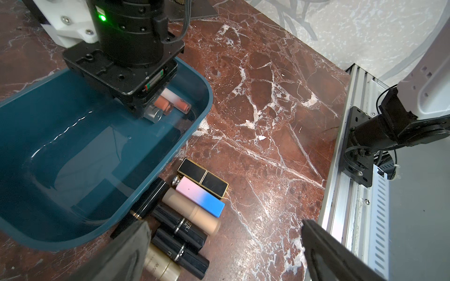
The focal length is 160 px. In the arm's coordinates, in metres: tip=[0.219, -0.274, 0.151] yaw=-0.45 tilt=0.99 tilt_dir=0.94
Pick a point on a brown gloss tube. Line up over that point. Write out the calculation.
Brown gloss tube: pixel (188, 209)
Going straight down, the gripper lands at: (198, 230)
Gap right in the image ≈ -0.016 m
Gap up in the image ≈ 0.023 m
Image right, in the arm's axes = (cos(yaw), sin(yaw)) = (cos(-0.45), sin(-0.45)) = (0.900, -0.435)
Image up, in the arm's axes = (-sin(yaw), cos(yaw)) = (0.435, 0.900)
Move = gap right × image right + gap up × image up = -0.016 × (0.900, -0.435) + 0.023 × (0.435, 0.900) = (-0.004, 0.028) m
Goal = tip + move = (0.219, -0.274) + (-0.004, 0.028) = (0.215, -0.246) m
Length of the move = √((-0.004)² + 0.028²) = 0.028 m
Lined up to begin with (within 0.02 m)? 0.028 ≥ 0.02, so no
